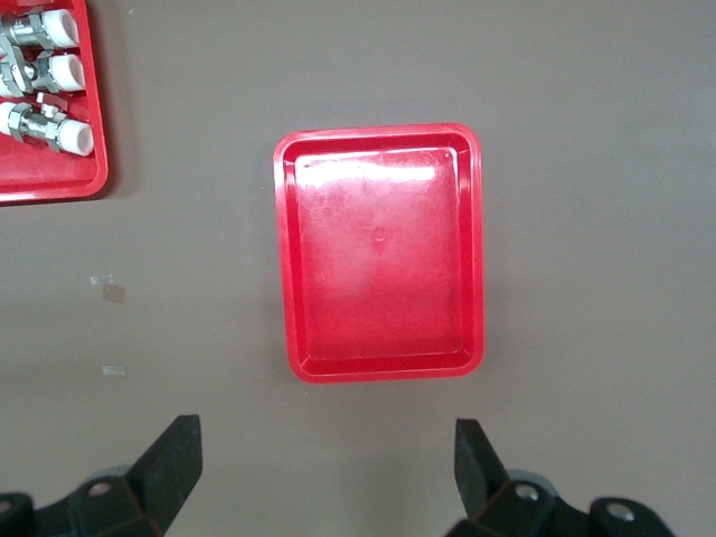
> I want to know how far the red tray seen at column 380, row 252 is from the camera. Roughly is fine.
23 in
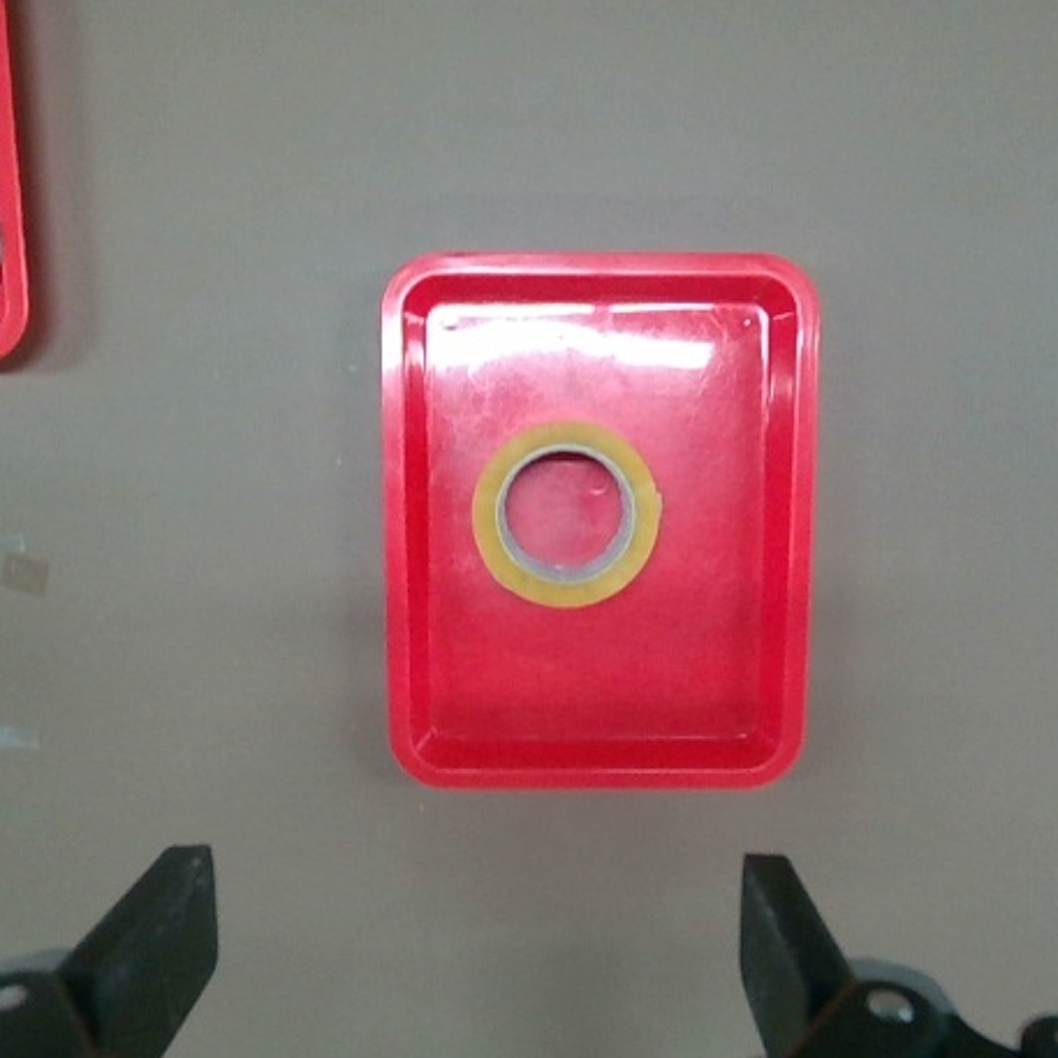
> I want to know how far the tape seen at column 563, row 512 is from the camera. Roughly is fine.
23 in
